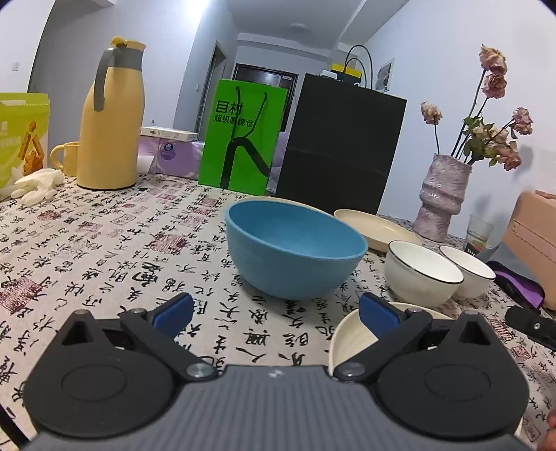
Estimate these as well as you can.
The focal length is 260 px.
**Question:** Check the photo: how much farther is the surface at (348, 47) than the surface at (402, 186)?
[1] 2.6 feet [2] 5.1 feet
**Answer:** 2

**Question:** Check the photo: how much farther is the surface at (201, 25) than the surface at (259, 345)?
[1] 14.0 feet [2] 6.8 feet
**Answer:** 2

**Question:** Check the photo: how much farther is the surface at (406, 76) than the surface at (371, 216)?
[1] 10.8 feet [2] 2.0 feet [3] 6.1 feet [4] 3.5 feet
**Answer:** 4

